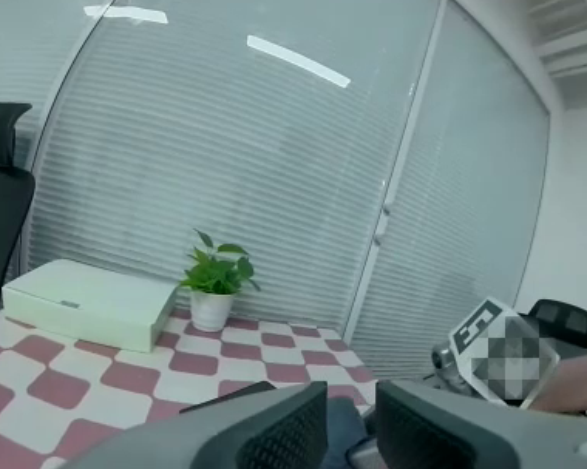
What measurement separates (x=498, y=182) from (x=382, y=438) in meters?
1.278

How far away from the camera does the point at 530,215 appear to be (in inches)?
36.64

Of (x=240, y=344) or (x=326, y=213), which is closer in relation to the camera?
(x=240, y=344)

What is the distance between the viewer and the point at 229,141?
25.95 inches

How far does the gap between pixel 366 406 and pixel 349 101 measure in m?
0.842

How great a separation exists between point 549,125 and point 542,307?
1.315m

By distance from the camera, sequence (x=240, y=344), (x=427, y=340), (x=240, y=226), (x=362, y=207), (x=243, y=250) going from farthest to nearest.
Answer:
(x=427, y=340) > (x=362, y=207) > (x=240, y=226) > (x=243, y=250) > (x=240, y=344)

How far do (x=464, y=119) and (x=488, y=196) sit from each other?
1.239 ft

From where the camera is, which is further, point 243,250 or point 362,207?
point 362,207

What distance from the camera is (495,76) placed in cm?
83.6

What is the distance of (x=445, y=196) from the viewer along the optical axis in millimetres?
803

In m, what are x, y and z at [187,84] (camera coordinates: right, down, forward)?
(-0.314, -0.427, 0.625)

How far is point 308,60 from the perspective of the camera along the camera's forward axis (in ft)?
2.238

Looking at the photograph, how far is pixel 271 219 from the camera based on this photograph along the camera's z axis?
0.690 metres

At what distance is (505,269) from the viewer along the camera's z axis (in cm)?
90.7

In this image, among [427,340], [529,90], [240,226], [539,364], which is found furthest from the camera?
[529,90]

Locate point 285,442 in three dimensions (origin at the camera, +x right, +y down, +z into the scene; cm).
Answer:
(-0.8, 7.9, 7.1)

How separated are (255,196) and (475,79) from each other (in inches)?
44.77

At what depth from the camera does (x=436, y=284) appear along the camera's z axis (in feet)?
2.682

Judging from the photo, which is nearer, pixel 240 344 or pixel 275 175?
pixel 240 344

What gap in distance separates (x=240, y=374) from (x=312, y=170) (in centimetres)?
56.8

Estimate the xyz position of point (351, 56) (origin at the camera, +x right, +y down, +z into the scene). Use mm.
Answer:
(162, -619, 704)

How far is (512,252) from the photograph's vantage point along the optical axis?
2.988 ft
